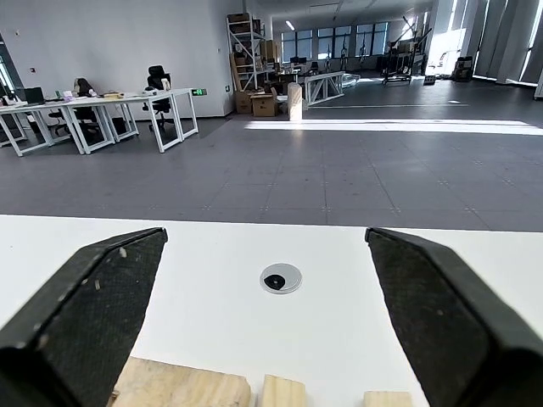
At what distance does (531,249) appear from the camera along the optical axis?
353 mm

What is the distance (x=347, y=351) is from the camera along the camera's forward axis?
25.9cm

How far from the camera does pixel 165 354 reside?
0.899ft

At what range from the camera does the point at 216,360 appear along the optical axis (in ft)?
0.861

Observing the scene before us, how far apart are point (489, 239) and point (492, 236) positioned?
11 mm

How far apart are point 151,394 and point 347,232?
333mm

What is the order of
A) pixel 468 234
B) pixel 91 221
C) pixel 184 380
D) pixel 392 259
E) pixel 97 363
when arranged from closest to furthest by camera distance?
pixel 97 363 < pixel 392 259 < pixel 184 380 < pixel 468 234 < pixel 91 221

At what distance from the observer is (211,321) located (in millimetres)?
302

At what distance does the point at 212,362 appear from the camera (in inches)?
10.32

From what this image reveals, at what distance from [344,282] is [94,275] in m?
0.314

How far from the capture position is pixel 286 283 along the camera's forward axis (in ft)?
1.123

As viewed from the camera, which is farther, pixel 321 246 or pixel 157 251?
pixel 321 246

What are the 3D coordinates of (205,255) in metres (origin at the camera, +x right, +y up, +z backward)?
(-0.099, -0.056, -0.406)

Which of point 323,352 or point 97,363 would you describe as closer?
point 97,363

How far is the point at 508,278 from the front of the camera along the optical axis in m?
0.317

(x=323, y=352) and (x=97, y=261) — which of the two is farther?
(x=323, y=352)

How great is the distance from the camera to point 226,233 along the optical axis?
453mm

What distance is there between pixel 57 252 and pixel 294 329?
1.427 ft

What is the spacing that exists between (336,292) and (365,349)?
7.6 centimetres

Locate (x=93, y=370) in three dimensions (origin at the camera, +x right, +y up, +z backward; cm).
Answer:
(-4.0, -3.5, -6.0)

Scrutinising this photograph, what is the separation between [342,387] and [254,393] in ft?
0.261

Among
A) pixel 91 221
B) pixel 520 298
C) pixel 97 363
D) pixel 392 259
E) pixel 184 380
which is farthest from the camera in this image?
pixel 91 221

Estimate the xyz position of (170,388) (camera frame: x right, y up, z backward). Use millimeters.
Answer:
(-83, -142, -218)
